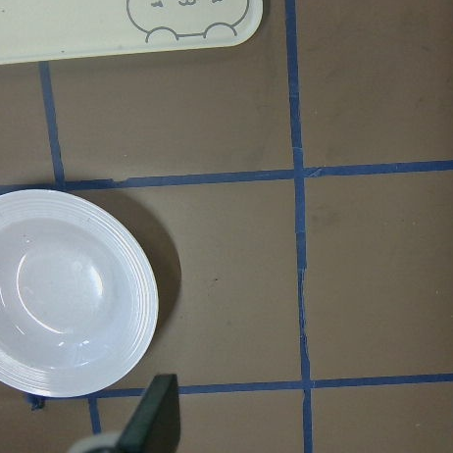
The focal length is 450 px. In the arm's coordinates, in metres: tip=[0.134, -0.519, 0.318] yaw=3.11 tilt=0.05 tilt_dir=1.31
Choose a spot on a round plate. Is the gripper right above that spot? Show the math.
Round plate: at (61, 300)
Going straight down, the gripper lands at: (296, 229)
Gap right in the picture: about -0.253 m
Gap up in the picture: about -0.071 m
Picture right, in the arm's axes = (cos(yaw), sin(yaw)) = (cos(3.11), sin(3.11)) = (-1.000, 0.032)
Picture up, in the arm's axes = (-sin(yaw), cos(yaw)) = (-0.032, -1.000)
Move = gap right * picture right + gap up * picture up = -0.253 * (-1.000, 0.032) + (-0.071) * (-0.032, -1.000) = (0.255, 0.063) m
Goal = tip + move = (0.134, -0.519) + (0.255, 0.063) = (0.389, -0.456) m
Distance to move = sqrt(0.255^2 + 0.063^2) = 0.263 m
Lined up (within 0.02 m)? 0.263 >= 0.02, so no
